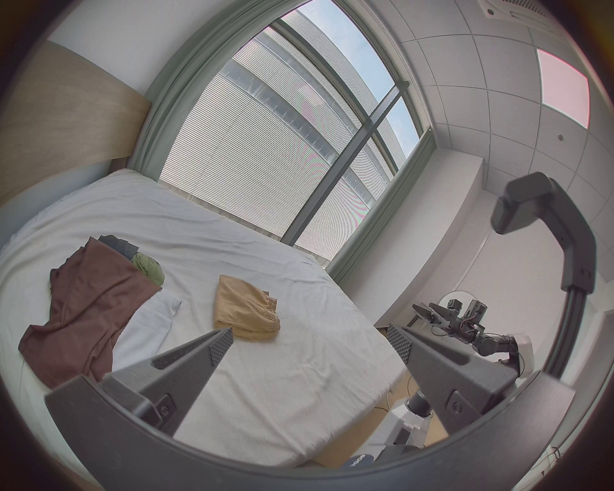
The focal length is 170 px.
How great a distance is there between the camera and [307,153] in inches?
59.01

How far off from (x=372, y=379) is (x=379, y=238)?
6.449 feet

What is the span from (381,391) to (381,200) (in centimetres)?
200.0

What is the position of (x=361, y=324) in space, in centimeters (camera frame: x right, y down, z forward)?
(40.0, 56.7, 110.3)

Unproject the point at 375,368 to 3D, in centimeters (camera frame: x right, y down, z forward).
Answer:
(35.4, 62.6, 69.2)

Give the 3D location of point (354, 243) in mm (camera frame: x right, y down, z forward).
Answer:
(623, -41, 2102)

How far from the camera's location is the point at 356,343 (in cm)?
81.6

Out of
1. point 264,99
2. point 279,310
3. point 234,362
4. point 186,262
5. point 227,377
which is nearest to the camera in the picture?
point 227,377

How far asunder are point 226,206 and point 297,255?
81.4 centimetres

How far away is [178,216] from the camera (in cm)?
77.1

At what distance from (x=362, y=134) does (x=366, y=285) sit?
6.212 ft

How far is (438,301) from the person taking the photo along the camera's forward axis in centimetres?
201.4

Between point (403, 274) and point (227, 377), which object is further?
point (403, 274)

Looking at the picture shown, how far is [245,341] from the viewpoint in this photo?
45.6cm

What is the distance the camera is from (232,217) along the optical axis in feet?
4.756

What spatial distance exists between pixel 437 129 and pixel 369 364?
2.974 metres

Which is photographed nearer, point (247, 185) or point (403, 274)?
point (247, 185)

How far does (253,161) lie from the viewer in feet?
4.261

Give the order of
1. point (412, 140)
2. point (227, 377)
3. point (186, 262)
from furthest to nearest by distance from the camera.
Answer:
point (412, 140) → point (186, 262) → point (227, 377)

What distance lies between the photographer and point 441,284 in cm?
206.0

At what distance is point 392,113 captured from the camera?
1628mm

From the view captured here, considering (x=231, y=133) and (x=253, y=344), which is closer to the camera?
(x=253, y=344)

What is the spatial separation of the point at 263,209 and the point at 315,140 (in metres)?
0.856
